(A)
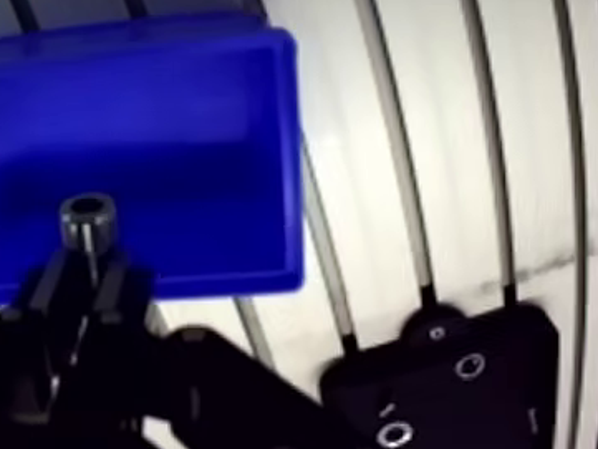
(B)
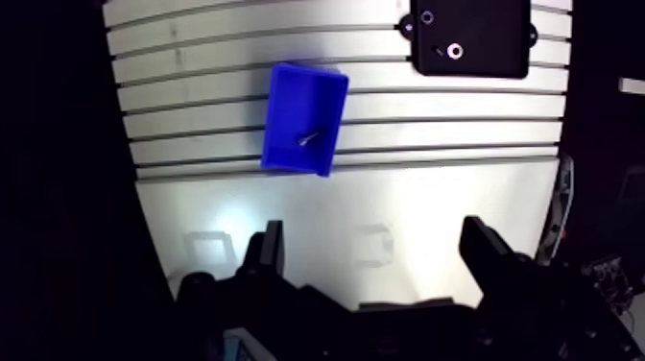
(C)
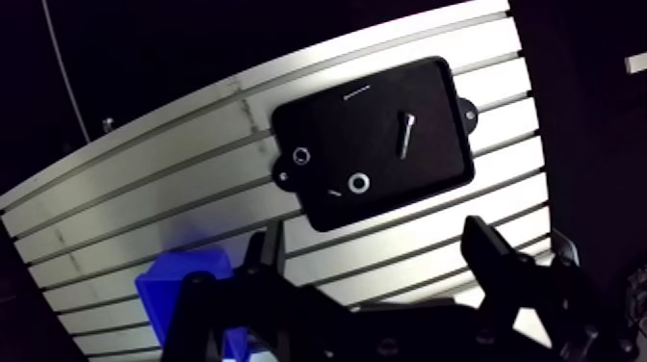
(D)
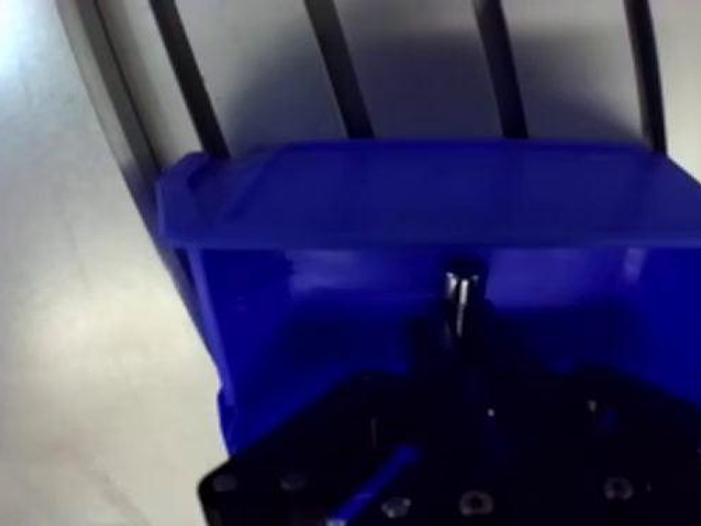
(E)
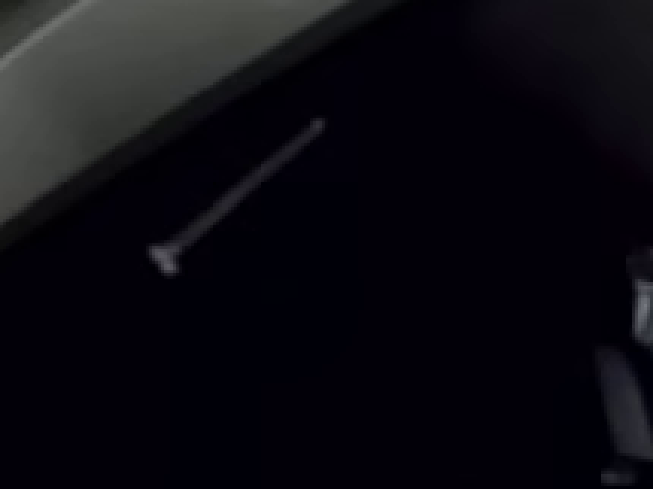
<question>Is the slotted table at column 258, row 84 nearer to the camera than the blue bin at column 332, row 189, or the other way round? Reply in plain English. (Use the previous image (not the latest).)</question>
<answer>The blue bin at column 332, row 189 and the slotted table at column 258, row 84 differ in depth, and the closer of them is the blue bin.</answer>
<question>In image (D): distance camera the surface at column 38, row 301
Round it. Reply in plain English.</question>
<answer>The distance between the lens and the surface at column 38, row 301 is 21cm.</answer>
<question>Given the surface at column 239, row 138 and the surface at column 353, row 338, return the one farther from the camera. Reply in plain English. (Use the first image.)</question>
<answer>For the surface at column 239, row 138 versus the surface at column 353, row 338, the deeper object is the surface at column 353, row 338.</answer>
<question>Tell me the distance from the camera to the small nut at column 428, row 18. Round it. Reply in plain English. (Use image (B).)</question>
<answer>From the lens, the small nut at column 428, row 18 is about 49cm away.</answer>
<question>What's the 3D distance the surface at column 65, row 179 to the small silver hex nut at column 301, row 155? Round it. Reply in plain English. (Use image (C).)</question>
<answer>As the crow flies, the surface at column 65, row 179 to the small silver hex nut at column 301, row 155 is 33cm.</answer>
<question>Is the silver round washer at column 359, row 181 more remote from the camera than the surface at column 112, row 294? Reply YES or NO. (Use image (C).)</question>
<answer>NO</answer>
